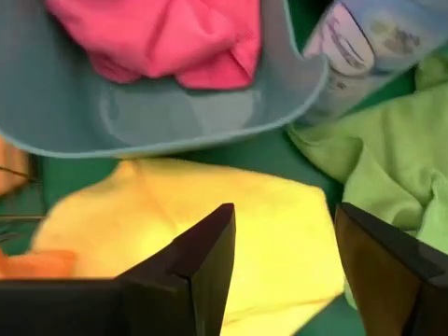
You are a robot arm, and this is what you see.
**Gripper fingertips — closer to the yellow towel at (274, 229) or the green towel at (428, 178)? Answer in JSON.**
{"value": "yellow towel"}

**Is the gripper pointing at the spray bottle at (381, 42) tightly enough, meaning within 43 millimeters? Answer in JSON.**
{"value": false}

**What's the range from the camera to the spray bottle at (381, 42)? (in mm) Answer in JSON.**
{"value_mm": 149}

